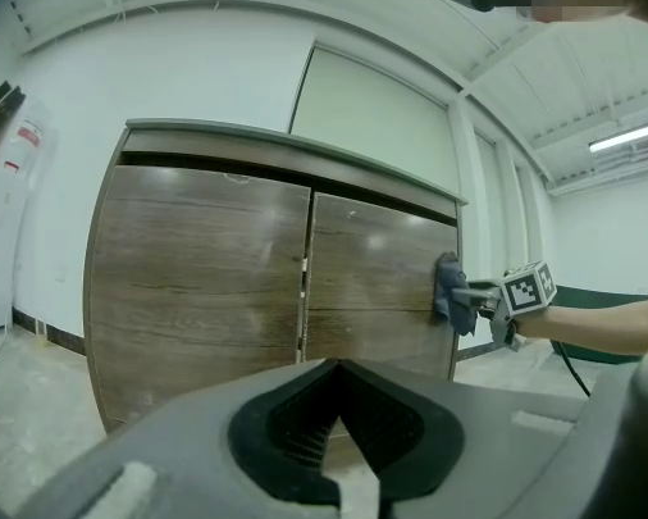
Of point (442, 100) and the cloth at (445, 297), the lower depth value goes to the cloth at (445, 297).
The segment joining point (173, 227) and the cloth at (445, 297) has a length of 21 in.
Point (331, 368) sits 4 in from the camera.
Between point (156, 323) and point (252, 171), the one closer to the camera is point (156, 323).
Point (178, 345) appears at a camera distance of 9 in.
